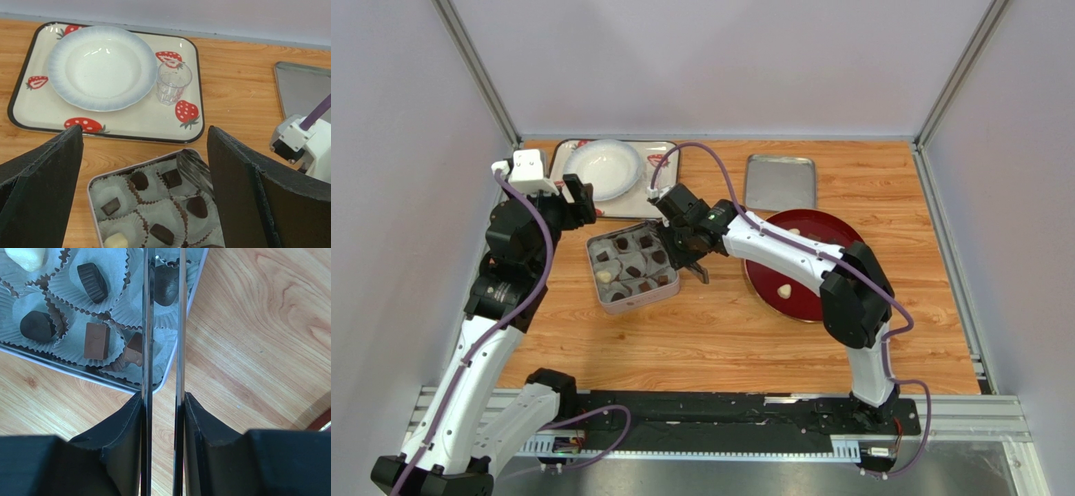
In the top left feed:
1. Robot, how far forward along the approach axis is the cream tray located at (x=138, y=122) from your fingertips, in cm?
21.9
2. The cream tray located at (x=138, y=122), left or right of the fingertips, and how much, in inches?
left 0.6
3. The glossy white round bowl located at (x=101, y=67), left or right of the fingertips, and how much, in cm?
left 9.2
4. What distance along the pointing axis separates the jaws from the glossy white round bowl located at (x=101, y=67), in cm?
32.6
